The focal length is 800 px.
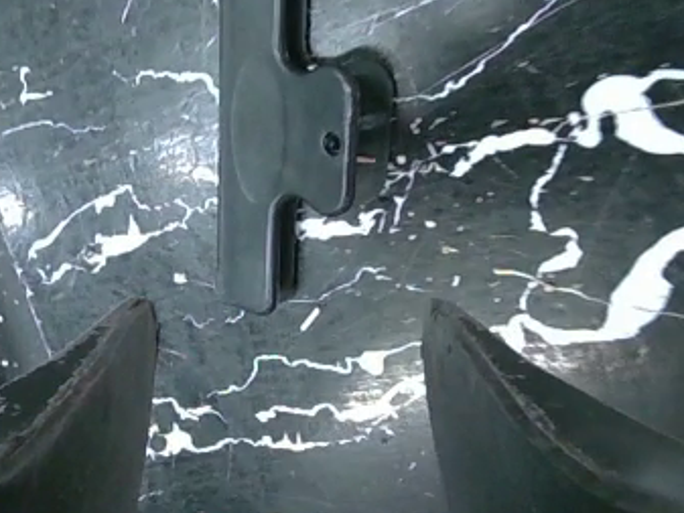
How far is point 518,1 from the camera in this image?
0.605ft

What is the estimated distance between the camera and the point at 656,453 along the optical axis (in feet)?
0.267

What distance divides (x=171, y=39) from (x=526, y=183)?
0.099 metres

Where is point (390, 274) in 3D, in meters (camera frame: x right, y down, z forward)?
(0.013, 0.005, 0.213)

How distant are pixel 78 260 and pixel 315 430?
0.087m

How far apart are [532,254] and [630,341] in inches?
1.29

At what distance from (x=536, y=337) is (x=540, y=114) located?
0.190ft

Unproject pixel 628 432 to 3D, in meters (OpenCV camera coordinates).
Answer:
(0.031, 0.019, 0.089)

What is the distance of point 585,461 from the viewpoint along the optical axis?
0.079 m

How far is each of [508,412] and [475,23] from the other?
11.9 centimetres

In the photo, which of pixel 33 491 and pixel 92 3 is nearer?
pixel 33 491

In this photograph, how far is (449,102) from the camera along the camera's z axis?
195mm

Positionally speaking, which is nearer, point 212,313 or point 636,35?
point 636,35

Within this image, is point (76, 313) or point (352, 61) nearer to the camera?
point (352, 61)

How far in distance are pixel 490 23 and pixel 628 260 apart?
2.63 inches

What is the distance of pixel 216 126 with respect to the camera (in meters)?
0.212

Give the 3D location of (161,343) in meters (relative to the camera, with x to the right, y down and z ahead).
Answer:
(-0.054, 0.026, 0.238)

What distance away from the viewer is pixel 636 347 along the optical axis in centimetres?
20.4

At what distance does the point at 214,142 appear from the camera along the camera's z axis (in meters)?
0.213

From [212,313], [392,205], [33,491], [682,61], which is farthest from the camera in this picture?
[212,313]

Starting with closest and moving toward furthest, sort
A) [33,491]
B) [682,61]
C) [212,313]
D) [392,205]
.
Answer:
[33,491] → [682,61] → [392,205] → [212,313]

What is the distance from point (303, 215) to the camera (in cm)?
21.4

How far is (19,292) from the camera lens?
0.823ft
